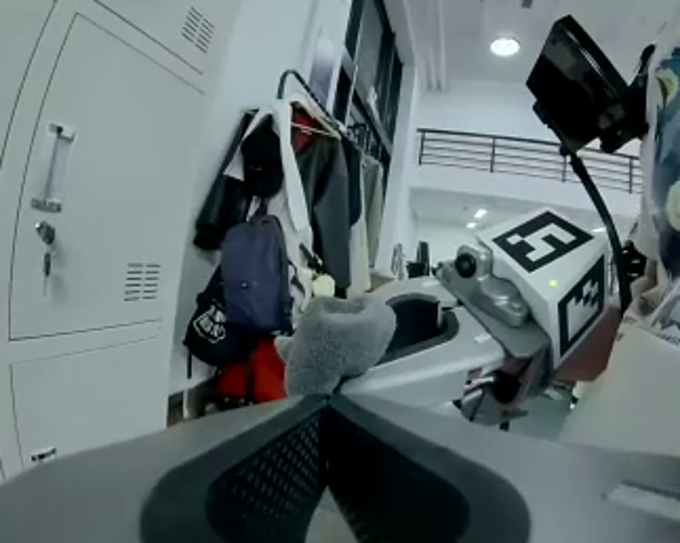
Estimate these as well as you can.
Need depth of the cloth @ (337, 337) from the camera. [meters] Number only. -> 0.144
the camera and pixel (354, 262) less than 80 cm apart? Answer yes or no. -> No.
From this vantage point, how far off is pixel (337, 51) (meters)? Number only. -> 2.021
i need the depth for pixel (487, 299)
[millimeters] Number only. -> 192
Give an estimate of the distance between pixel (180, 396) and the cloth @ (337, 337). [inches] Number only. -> 53.0
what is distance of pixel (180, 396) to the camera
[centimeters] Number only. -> 120.5
